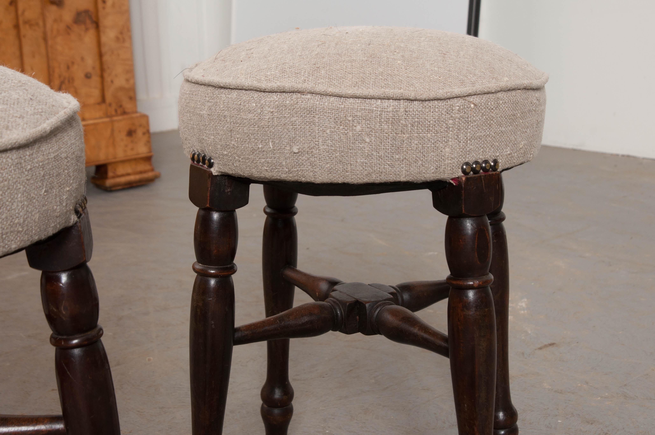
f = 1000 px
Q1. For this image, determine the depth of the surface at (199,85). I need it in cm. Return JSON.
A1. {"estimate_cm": 109.1}

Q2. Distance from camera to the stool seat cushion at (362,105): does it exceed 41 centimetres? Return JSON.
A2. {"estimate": true}

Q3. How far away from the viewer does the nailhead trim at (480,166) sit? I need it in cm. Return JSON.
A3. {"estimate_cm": 102.9}

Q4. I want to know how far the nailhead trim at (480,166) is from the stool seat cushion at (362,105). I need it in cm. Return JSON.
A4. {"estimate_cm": 14.3}

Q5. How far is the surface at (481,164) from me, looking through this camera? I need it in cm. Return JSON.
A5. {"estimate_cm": 103.0}

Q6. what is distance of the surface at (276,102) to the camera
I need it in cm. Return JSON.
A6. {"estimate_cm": 100.9}

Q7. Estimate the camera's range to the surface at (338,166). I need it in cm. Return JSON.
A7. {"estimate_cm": 100.8}

